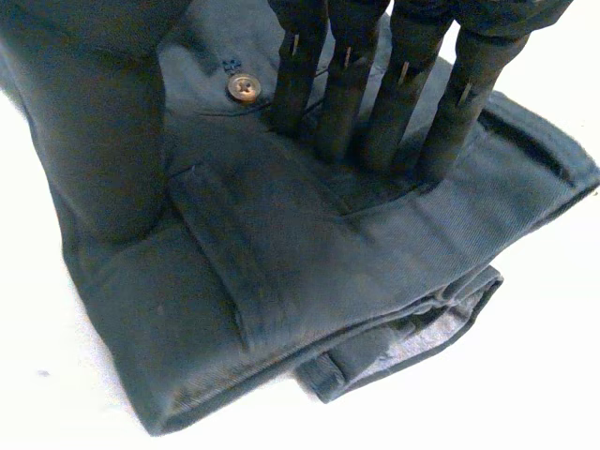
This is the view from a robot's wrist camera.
Q1. depth of the point at x=530, y=101
I need it in centimetres. Digits only.
A1. 52.8

Q2. Where along the depth axis is the point at x=536, y=87, counting from the camera in centimetres? Digits only.
A2. 52.4

Q3. Need depth of the point at x=533, y=72 from the camera. I need it in centimetres. Digits only.
A3. 52.6

